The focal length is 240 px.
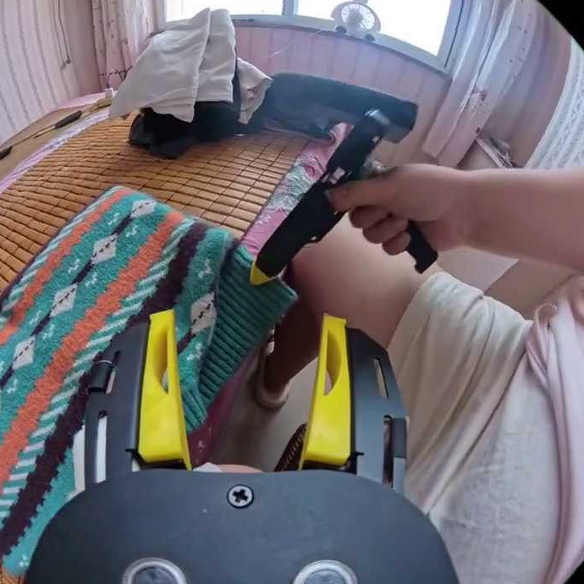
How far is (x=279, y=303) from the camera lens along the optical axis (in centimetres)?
27.5

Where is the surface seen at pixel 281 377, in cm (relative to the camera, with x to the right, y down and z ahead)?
(-2.4, 22.5, 61.4)

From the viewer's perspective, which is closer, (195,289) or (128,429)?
(128,429)

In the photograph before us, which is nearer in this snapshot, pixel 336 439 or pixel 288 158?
pixel 336 439

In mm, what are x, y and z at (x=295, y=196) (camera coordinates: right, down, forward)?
(11, -174, 425)

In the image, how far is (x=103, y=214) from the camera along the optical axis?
231 millimetres

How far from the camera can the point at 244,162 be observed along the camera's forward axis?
44.5cm

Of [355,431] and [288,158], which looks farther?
[288,158]

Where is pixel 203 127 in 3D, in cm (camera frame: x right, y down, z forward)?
(-18.3, -37.9, 44.8)

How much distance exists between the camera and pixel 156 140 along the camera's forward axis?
435 mm

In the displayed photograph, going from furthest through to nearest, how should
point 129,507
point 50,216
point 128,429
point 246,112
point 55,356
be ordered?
point 246,112 → point 50,216 → point 55,356 → point 128,429 → point 129,507

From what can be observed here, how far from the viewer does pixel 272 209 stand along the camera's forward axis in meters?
0.383

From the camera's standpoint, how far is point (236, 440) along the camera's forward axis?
641 mm

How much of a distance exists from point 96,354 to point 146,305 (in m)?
0.072

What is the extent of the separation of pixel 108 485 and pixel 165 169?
51.9 cm

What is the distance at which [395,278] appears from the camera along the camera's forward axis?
24.2cm

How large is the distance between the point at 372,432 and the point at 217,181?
0.442 meters

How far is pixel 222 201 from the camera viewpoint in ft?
1.210

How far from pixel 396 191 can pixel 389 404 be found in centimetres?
14.8

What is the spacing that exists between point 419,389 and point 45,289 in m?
0.403

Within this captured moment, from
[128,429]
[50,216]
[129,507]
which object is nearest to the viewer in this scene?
[129,507]

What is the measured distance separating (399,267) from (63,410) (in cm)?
37.8

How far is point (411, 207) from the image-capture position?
16.7cm
